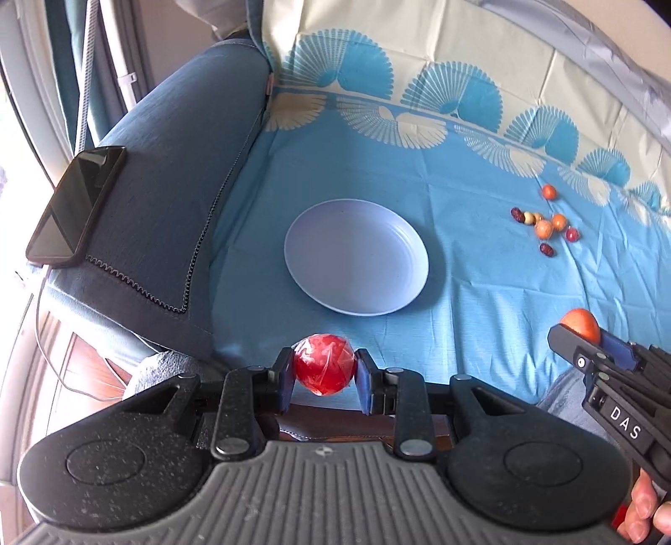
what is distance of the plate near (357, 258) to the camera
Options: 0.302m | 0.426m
0.426m
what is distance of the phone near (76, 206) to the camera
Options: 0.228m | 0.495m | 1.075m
0.228m
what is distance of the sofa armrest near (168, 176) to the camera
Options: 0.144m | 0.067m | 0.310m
0.310m
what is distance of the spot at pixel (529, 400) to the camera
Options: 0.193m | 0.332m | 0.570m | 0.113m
0.332m
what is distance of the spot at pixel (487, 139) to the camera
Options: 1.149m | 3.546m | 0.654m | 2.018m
0.654m
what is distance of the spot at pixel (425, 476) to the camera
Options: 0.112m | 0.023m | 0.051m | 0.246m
0.051m
